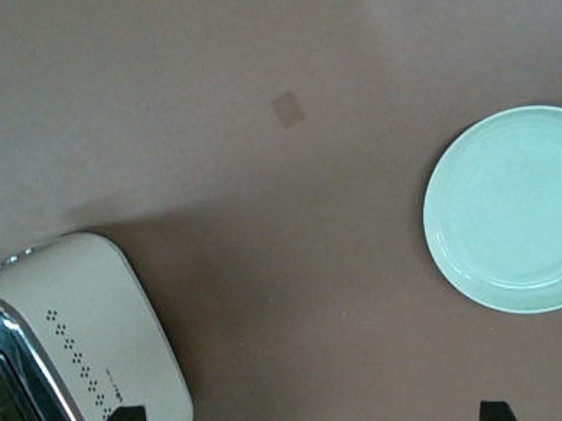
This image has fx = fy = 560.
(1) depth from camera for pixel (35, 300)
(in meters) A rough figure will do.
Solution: 0.46 m
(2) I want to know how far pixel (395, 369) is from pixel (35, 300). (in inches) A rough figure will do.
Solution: 14 in
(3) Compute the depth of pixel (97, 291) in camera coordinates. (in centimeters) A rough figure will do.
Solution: 52 cm
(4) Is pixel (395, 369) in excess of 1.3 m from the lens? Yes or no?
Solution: No
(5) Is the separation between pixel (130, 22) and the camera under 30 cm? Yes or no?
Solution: No
